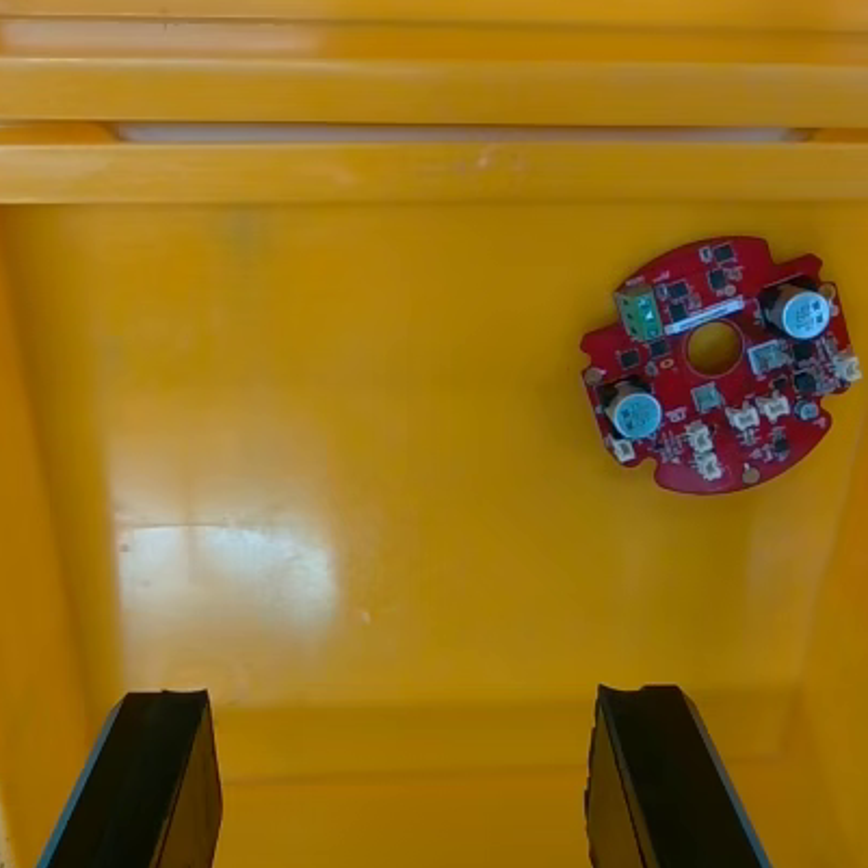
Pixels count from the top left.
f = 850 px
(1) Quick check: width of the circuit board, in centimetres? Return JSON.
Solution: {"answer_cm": 9.2}
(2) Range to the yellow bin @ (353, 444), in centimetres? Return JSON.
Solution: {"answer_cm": 30.6}
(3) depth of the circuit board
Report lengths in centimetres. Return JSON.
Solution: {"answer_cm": 29.0}
